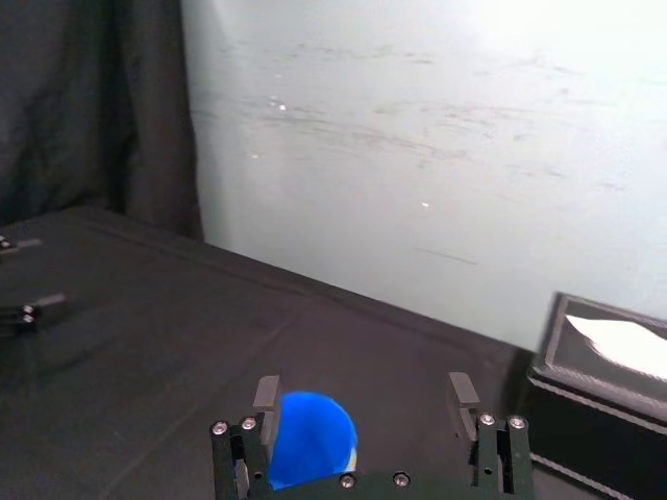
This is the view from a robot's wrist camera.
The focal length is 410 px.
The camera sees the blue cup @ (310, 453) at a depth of 25.4 cm.
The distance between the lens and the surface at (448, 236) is 73.5 cm.
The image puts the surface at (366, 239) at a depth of 83.3 cm.
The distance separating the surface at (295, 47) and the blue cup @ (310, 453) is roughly 70.7 cm.
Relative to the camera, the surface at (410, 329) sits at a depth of 48.7 cm.
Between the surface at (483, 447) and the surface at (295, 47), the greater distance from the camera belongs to the surface at (295, 47).
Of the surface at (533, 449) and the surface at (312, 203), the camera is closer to the surface at (533, 449).
